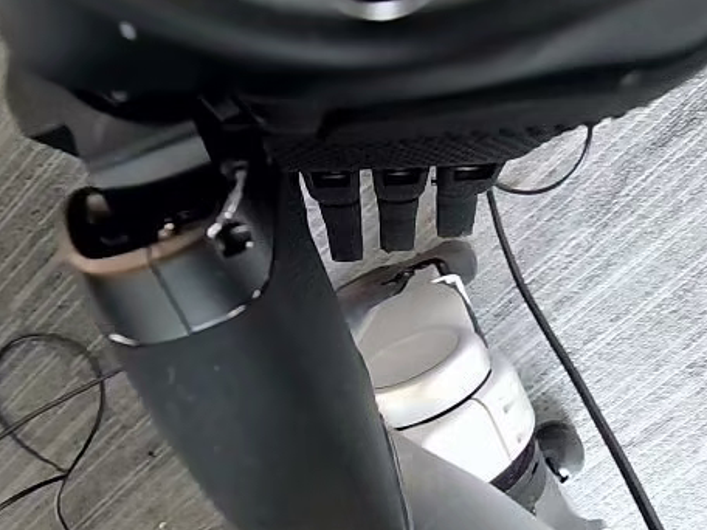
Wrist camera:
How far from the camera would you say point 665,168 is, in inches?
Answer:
Approx. 20.9 in.
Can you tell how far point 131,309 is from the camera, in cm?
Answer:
Approx. 6.0 cm.
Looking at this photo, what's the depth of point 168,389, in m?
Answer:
Approx. 0.065 m.
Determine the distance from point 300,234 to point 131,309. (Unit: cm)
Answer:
Approx. 2.8 cm.
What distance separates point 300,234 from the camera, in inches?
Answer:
Approx. 3.0 in.
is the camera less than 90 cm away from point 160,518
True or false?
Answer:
True.
